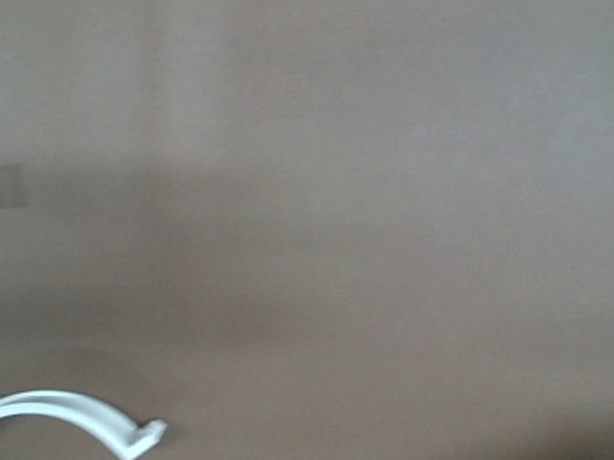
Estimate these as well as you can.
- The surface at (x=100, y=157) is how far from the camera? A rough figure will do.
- 427mm
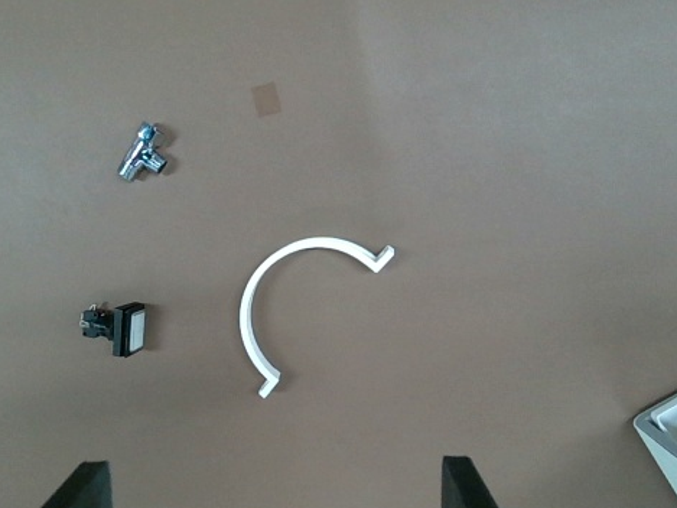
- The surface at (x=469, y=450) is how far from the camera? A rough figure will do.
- 588mm
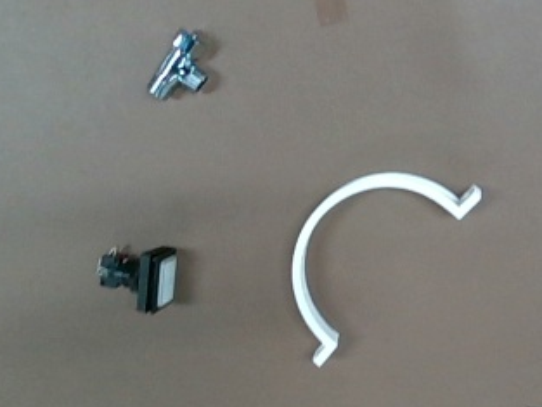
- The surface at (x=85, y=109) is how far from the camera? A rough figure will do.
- 583mm
